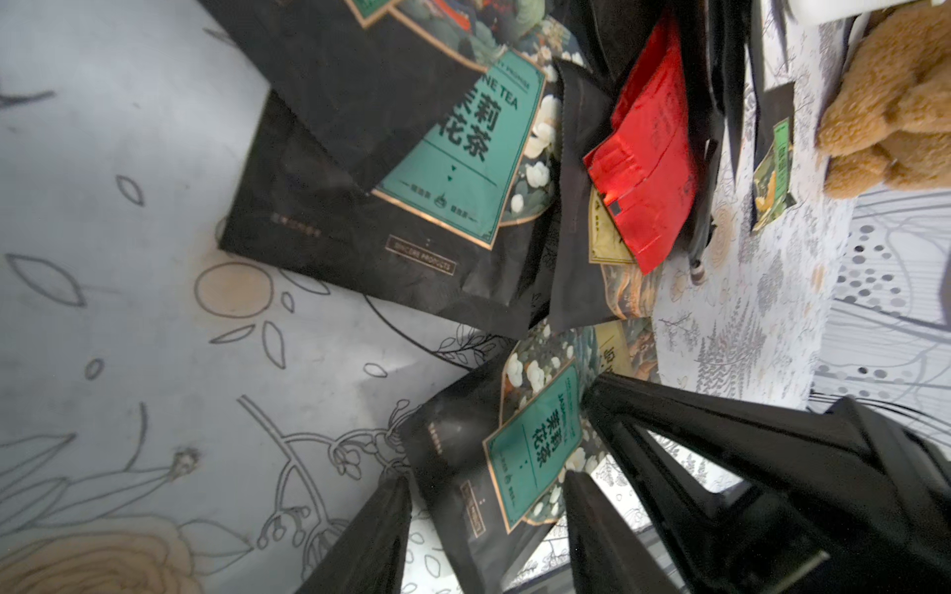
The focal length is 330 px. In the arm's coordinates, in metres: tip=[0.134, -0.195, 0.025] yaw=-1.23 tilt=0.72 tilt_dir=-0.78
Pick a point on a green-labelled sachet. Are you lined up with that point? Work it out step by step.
Green-labelled sachet: at (535, 452)
Where the gripper would land, going straight down: (470, 478)
Error right in the picture ≈ 0.027 m
Error up in the picture ≈ -0.003 m
Picture right, in the arm's axes = (cos(yaw), sin(yaw)) = (cos(-1.23), sin(-1.23)) = (0.334, -0.942)
Picture up, in the arm's axes = (-sin(yaw), cos(yaw)) = (0.942, 0.334)
Move = error right × picture right + error up × picture up = 0.027 × (0.334, -0.942) + (-0.003) × (0.942, 0.334) = (0.006, -0.026) m
Target = tip + move = (0.134, -0.195) + (0.006, -0.026) = (0.140, -0.221) m
Length of the move = √(0.006² + (-0.026)²) = 0.027 m
Lined up (within 0.02 m)? 0.027 ≥ 0.02, so no
